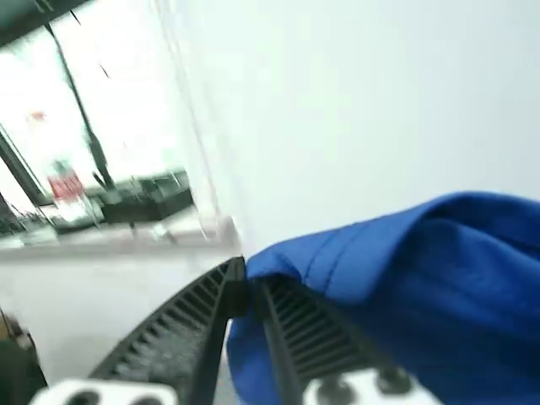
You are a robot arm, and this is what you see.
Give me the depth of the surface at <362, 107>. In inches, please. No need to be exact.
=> about 20in
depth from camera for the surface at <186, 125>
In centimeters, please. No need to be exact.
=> about 61cm
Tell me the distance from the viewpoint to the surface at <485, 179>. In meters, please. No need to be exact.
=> about 0.48m
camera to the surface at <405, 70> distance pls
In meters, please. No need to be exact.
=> about 0.48m
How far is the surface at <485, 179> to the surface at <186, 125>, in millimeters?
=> about 438mm
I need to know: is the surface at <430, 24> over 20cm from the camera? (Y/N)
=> Y
